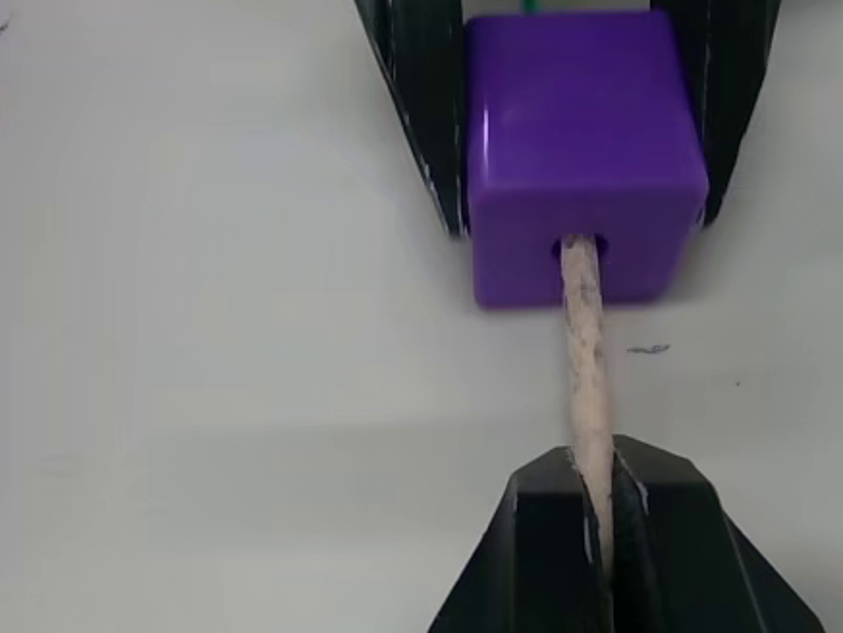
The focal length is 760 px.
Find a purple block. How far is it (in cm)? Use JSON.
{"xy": [581, 124], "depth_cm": 9.1}
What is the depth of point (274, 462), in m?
0.101
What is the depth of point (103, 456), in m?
0.101
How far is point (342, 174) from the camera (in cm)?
11.7
